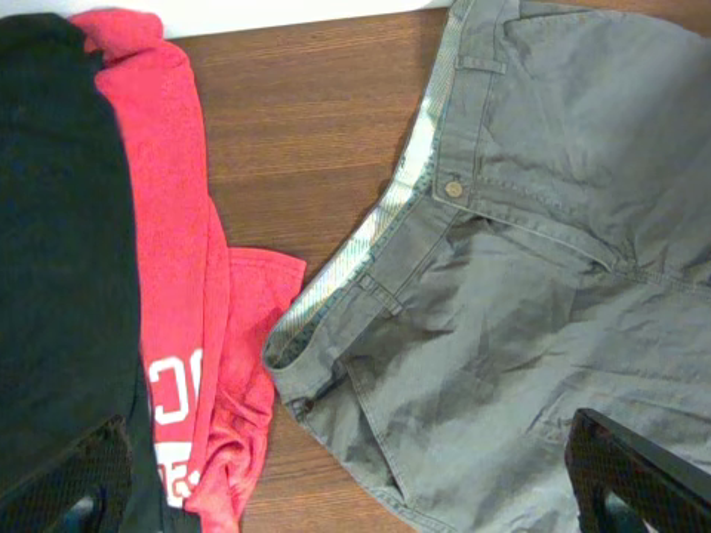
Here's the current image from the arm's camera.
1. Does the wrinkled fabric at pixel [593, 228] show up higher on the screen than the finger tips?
Yes.
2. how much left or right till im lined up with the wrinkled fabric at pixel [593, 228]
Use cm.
22.0 centimetres right.
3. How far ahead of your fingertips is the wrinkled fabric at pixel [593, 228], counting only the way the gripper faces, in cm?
About 34.1 centimetres.
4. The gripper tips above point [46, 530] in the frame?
Yes.
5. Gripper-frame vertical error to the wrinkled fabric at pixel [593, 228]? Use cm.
9.0 centimetres down.
